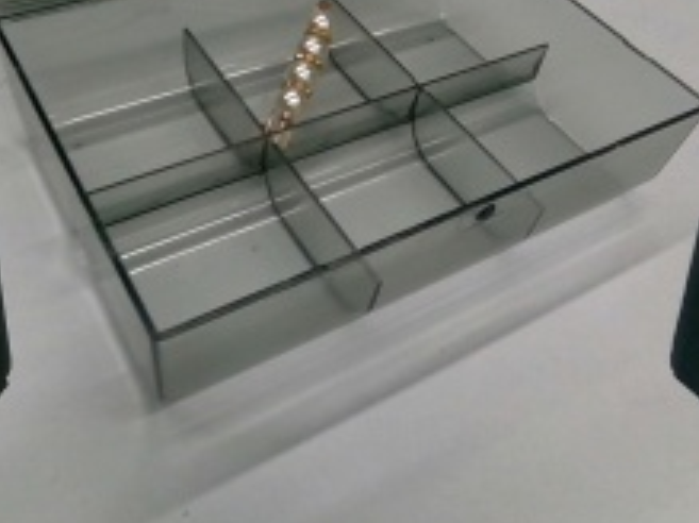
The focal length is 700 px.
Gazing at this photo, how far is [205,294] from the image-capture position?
20.1 cm

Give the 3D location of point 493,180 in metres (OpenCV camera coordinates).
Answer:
(0.044, -0.026, 0.220)

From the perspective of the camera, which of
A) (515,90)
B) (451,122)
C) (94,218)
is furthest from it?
(515,90)

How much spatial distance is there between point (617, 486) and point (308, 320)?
0.093m

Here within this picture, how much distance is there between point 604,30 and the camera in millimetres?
236

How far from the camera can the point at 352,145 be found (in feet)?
0.786

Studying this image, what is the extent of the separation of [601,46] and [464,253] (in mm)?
96

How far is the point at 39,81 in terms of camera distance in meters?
0.220

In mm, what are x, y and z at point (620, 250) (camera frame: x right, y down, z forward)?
(91, -4, 240)

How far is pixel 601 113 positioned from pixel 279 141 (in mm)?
118

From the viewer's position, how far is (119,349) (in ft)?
0.617

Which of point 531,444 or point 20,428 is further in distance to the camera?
point 531,444

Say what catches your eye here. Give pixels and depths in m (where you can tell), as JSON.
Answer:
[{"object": "bracelet", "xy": [301, 74]}, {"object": "box", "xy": [256, 330], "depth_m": 0.163}]

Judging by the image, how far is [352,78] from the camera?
265 mm

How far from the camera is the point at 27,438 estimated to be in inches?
6.69

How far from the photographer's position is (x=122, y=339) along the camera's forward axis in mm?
189

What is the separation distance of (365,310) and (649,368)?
0.088 metres

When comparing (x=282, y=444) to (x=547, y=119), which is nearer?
(x=282, y=444)
